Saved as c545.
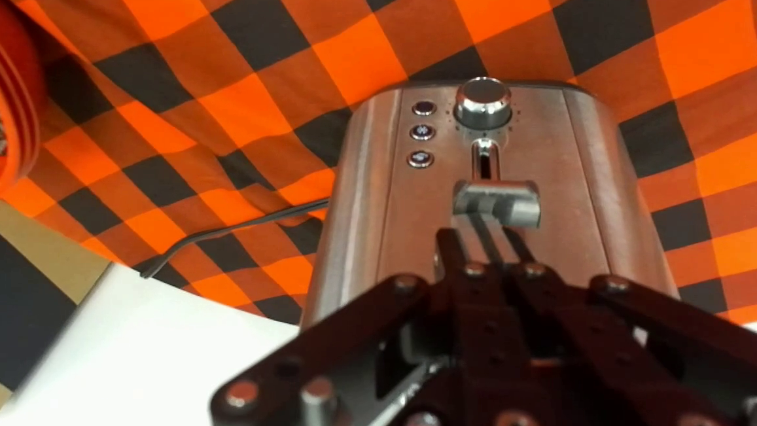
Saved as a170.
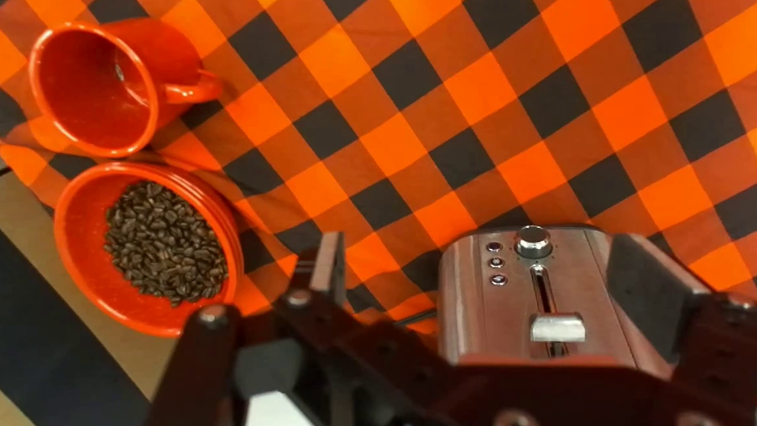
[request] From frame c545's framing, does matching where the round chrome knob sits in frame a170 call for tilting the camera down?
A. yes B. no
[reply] B
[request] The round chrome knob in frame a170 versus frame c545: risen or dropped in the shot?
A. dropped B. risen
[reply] A
